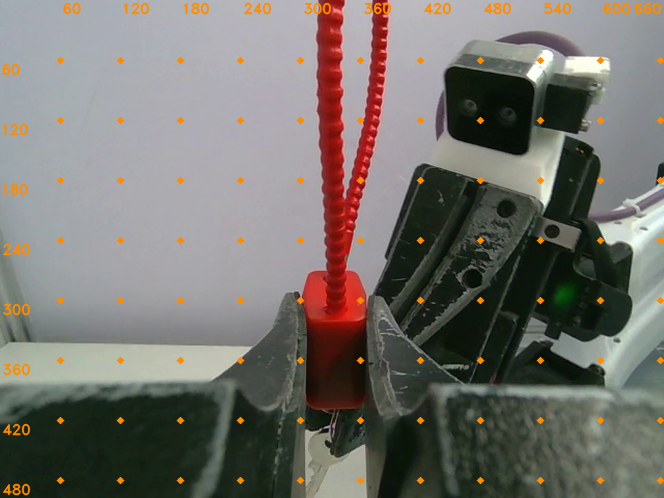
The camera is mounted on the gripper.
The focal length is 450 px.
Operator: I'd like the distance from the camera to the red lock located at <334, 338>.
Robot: Around 11.6 cm.
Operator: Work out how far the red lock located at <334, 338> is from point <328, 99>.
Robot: Around 5.9 cm.
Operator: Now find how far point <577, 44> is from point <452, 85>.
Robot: Around 49.4 cm.
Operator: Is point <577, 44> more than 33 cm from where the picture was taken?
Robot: Yes.
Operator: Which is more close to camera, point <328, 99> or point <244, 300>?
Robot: Point <328, 99>.
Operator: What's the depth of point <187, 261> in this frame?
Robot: Around 71.5 cm.
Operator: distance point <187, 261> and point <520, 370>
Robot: Around 52.6 cm.
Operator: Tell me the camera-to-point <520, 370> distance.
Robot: Around 36.8 cm.
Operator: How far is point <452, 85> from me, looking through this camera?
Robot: Around 18.8 cm.
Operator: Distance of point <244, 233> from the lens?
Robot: Around 69.0 cm.
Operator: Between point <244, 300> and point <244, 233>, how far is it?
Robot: Around 11.3 cm.
